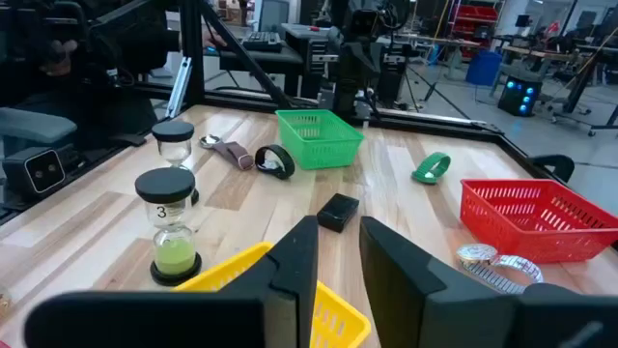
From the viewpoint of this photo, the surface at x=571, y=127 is 409.2 cm away.
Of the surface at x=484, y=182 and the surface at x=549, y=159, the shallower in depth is the surface at x=484, y=182.
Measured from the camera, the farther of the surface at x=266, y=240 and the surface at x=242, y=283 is the surface at x=266, y=240.
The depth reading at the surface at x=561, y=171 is 59.5 cm.
